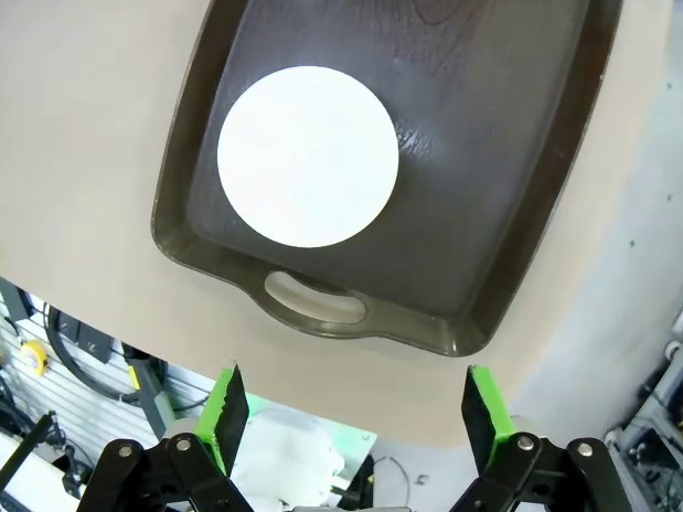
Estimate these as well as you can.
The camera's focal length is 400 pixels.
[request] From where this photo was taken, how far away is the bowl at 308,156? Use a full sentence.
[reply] The z-distance from the camera to the bowl at 308,156 is 23.6 centimeters.
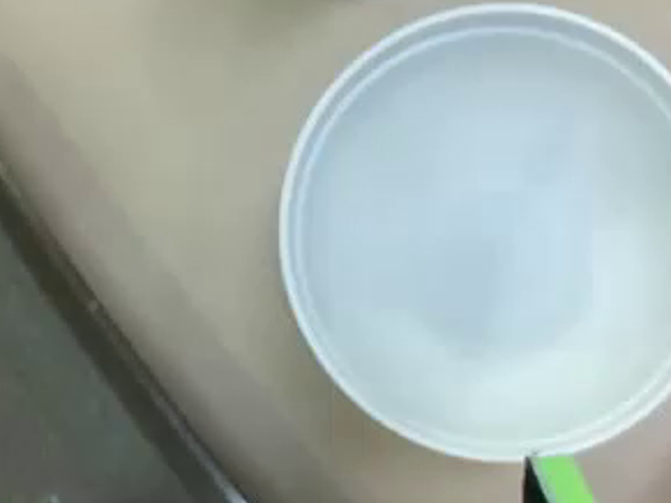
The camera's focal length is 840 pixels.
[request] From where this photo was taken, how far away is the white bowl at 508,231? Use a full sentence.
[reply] The z-distance from the camera to the white bowl at 508,231 is 24.4 centimeters.
